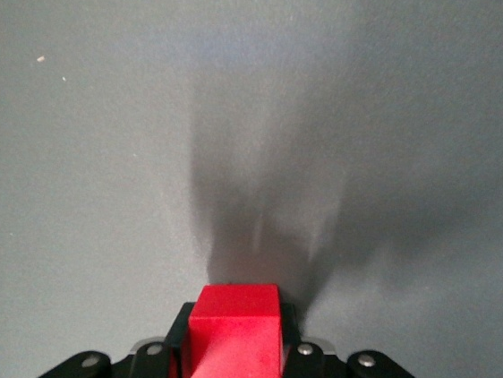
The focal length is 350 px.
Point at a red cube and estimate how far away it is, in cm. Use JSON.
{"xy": [234, 324], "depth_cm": 12.7}
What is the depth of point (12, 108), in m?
0.152
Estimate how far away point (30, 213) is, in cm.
16.9
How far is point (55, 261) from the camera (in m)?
0.175
